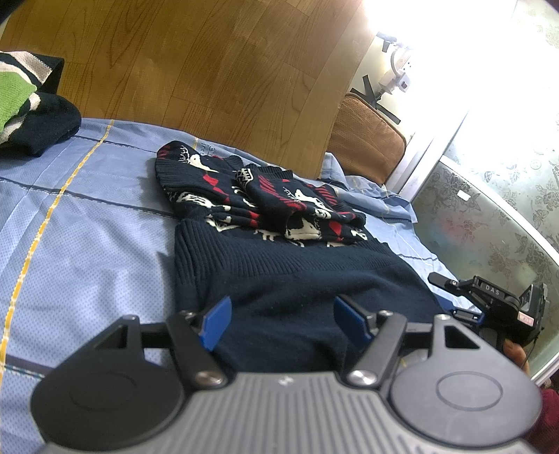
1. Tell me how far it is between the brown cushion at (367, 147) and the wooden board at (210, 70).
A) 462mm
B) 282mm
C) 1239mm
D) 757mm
A) 462mm
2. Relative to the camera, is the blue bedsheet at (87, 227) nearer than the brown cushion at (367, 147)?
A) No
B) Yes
B) Yes
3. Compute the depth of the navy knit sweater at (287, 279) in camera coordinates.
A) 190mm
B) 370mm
A) 190mm
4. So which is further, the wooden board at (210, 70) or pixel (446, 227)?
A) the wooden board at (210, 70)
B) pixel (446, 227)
B) pixel (446, 227)
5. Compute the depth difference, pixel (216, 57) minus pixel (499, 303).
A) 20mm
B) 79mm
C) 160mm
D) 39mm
C) 160mm
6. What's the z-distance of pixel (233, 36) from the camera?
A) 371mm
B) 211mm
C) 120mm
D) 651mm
A) 371mm
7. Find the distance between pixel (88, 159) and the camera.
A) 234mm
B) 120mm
A) 234mm
